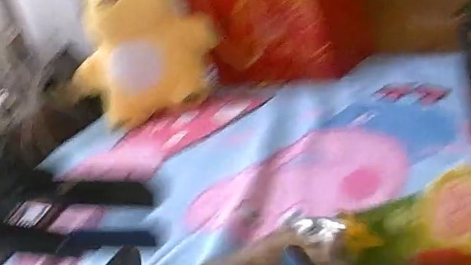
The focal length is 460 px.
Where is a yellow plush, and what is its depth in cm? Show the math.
Pixel: (147, 64)
Edges: (87, 34), (207, 52)
Size in the image = √((207 - 87)² + (52 - 34)²) = 121 px
Real size ≈ 15.6 cm
Depth = focal length · real size / size in the image = 460 · 15.6 / 121 = 59.3 cm
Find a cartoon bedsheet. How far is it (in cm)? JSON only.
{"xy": [239, 163], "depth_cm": 37.5}
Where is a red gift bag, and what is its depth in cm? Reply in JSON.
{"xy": [293, 17], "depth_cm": 47.7}
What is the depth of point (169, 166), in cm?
43.0
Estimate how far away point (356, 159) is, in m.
0.306
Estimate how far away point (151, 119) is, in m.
0.591
